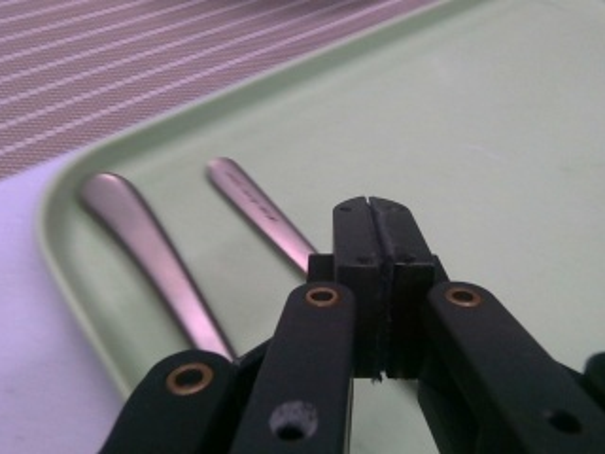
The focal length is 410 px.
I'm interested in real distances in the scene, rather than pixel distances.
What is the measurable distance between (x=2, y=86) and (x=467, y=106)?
0.717 ft

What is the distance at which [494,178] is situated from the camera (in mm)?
188

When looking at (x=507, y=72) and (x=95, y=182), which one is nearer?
(x=95, y=182)

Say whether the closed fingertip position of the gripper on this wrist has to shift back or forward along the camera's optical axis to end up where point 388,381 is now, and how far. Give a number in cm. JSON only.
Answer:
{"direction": "forward", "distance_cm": 2.6}

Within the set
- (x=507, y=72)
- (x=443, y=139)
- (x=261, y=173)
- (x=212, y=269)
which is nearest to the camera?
(x=212, y=269)

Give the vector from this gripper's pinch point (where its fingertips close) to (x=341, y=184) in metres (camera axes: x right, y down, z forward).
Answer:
(0.001, -0.020, 0.065)

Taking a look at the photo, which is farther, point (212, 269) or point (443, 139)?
point (443, 139)

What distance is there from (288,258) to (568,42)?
240 millimetres

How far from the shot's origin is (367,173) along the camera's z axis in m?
0.180

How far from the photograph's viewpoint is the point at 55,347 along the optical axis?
0.134 metres

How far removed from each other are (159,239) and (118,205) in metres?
0.021

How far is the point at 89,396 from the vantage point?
128 mm

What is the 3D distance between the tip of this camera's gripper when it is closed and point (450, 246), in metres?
0.072

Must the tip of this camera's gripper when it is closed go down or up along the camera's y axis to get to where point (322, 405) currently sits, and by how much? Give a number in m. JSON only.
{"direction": "down", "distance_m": 0.020}

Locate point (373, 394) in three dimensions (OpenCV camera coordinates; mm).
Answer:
(24, 55, 134)

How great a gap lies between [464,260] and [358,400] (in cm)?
7.1

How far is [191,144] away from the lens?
6.95 inches

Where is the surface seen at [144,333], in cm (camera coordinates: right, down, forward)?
(-5.0, 3.4, 13.4)

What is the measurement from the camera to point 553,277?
0.165m

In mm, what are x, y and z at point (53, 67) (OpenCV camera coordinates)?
(-113, -73, 193)

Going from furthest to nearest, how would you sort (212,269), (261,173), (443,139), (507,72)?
1. (507,72)
2. (443,139)
3. (261,173)
4. (212,269)

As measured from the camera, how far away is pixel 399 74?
0.216 metres

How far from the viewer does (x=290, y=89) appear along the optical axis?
0.647 ft

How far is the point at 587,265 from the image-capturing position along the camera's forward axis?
17.0cm

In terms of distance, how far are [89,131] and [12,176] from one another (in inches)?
1.33

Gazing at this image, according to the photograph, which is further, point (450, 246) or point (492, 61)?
point (492, 61)

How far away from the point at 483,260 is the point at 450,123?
2.98 inches
